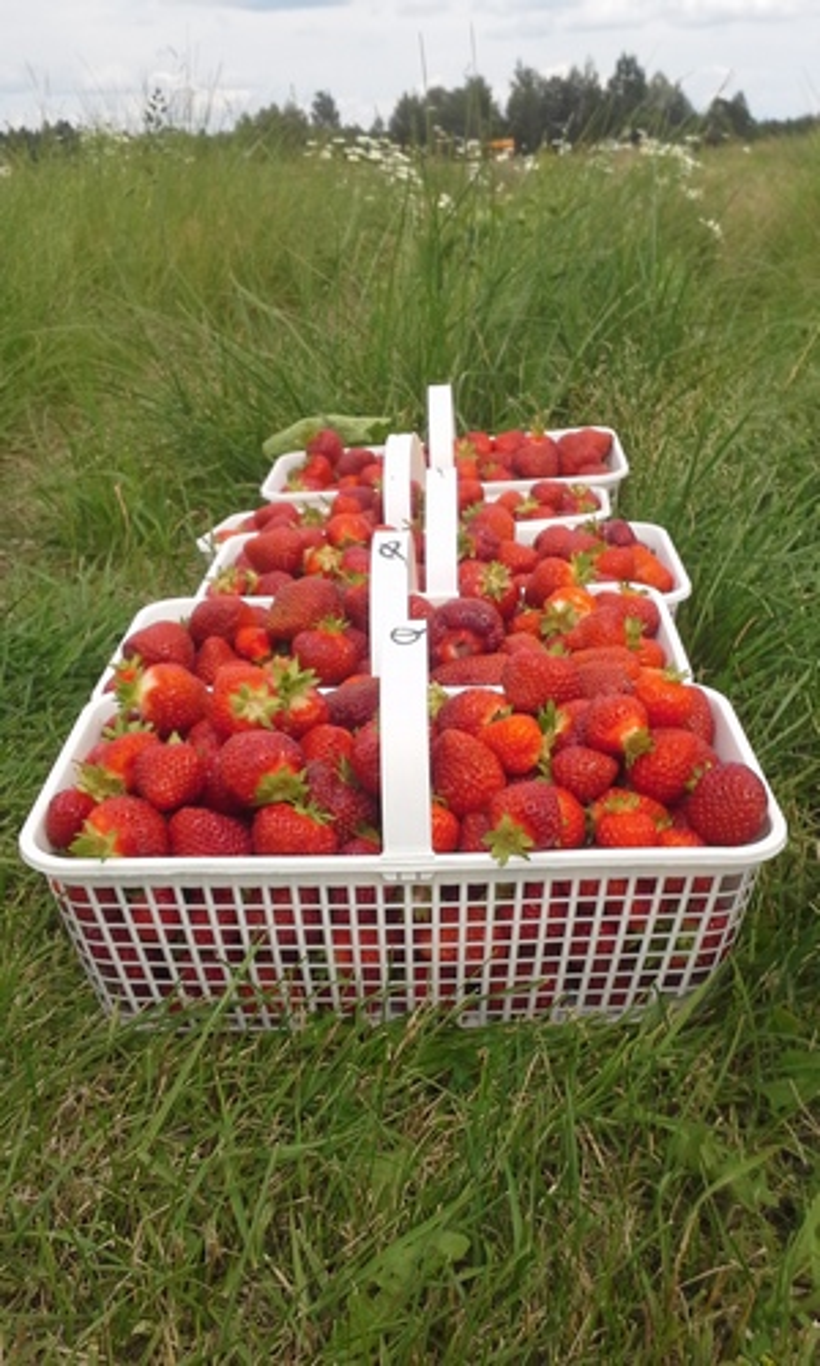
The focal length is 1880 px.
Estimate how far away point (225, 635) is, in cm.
101.1
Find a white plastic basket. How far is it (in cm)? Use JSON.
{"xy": [397, 905], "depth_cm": 83.2}
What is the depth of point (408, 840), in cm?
80.7
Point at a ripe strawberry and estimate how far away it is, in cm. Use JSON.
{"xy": [121, 831], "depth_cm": 84.4}
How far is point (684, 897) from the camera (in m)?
0.84
